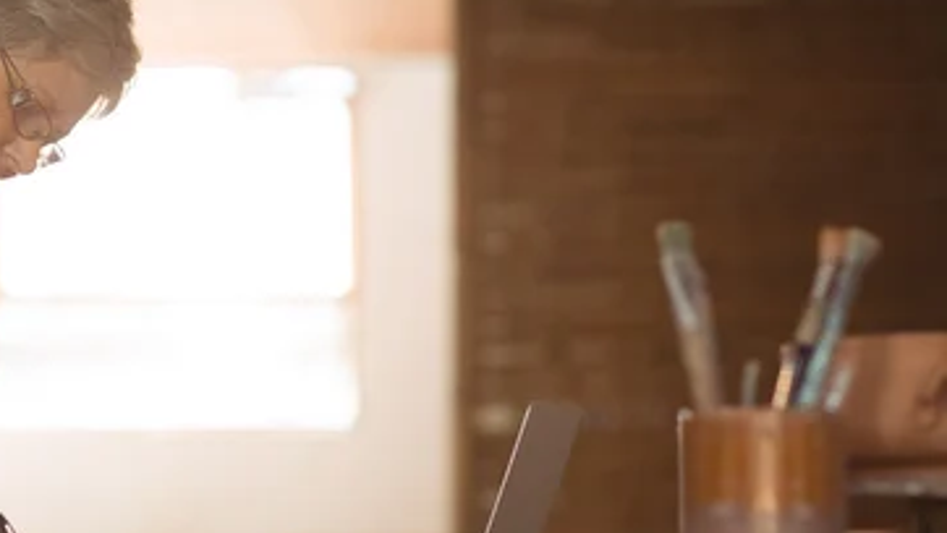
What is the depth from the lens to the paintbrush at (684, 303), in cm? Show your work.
Edges: (669, 220), (714, 408)
True size parallel to the image plane ~ 14.1 cm
Apparent size = sqrt((714 - 669)**2 + (408 - 220)**2) = 193 px
Focal length ~ 3230 px
Distance = focal length * true size / apparent size = 3230 * 14.1 / 193 = 236.0 cm
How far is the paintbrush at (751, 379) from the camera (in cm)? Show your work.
Edges: (753, 357), (746, 407)
True size parallel to the image plane ~ 3.7 cm
Apparent size = sqrt((753 - 746)**2 + (407 - 357)**2) = 50 px
Distance = focal length * true size / apparent size = 3230 * 3.7 / 50 = 239.0 cm
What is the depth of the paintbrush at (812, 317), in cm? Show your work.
Edges: (839, 226), (776, 408)
True size parallel to the image plane ~ 14.0 cm
Apparent size = sqrt((839 - 776)**2 + (408 - 226)**2) = 193 px
Distance = focal length * true size / apparent size = 3230 * 14.0 / 193 = 234.3 cm
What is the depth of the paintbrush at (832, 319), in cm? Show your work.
Edges: (865, 229), (810, 408)
True size parallel to the image plane ~ 13.5 cm
Apparent size = sqrt((865 - 810)**2 + (408 - 229)**2) = 187 px
Distance = focal length * true size / apparent size = 3230 * 13.5 / 187 = 233.2 cm
